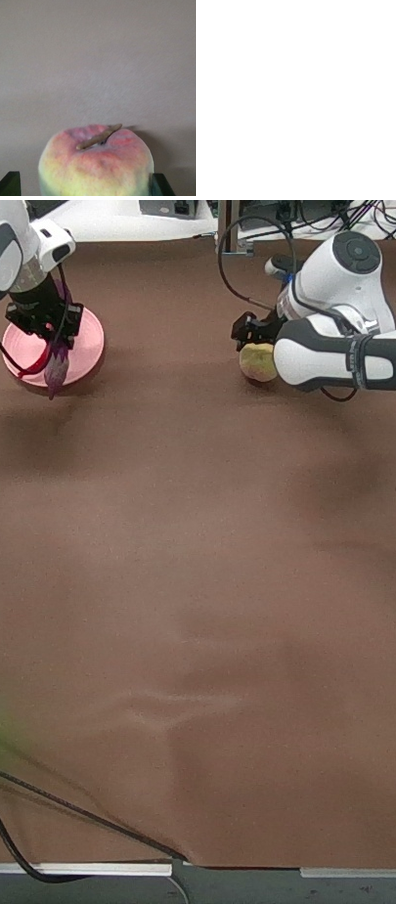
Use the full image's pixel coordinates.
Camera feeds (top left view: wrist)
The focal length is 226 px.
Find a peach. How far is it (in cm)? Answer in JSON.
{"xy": [95, 180], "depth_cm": 13.2}
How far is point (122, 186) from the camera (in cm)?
13.2
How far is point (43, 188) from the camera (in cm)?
14.7
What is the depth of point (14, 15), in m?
0.252
